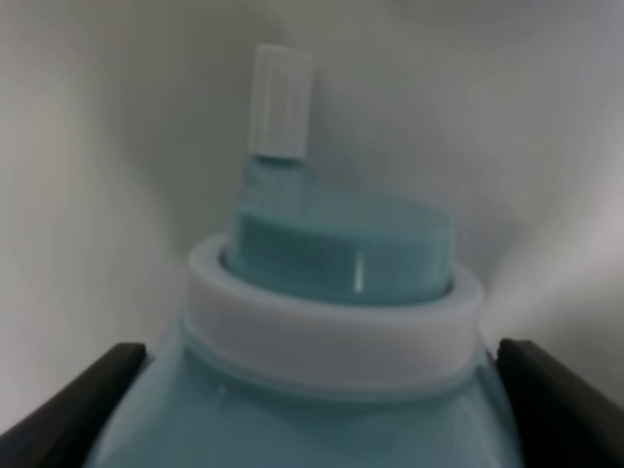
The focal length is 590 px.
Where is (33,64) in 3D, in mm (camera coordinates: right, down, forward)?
(-66, -40, 141)

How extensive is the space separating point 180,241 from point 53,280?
38mm

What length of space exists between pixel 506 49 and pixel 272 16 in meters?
0.051

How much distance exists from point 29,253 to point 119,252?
2.4 centimetres

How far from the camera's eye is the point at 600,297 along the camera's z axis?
14.2cm

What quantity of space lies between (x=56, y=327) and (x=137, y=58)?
77 millimetres

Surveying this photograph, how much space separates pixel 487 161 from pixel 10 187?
0.385 ft

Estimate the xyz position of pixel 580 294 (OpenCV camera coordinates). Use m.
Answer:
(0.063, 0.014, 0.142)

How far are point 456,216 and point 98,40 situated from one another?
0.303 feet

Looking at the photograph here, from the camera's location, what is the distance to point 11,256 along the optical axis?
0.158 meters

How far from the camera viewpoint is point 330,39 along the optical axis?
0.131 meters

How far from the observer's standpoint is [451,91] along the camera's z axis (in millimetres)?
131

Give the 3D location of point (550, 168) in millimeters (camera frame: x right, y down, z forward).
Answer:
(53, -15, 134)

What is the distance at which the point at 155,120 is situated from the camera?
0.142 metres

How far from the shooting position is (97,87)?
0.141m

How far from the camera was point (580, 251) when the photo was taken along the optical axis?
139 millimetres

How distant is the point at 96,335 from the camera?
6.41 inches

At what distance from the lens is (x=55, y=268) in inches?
6.21
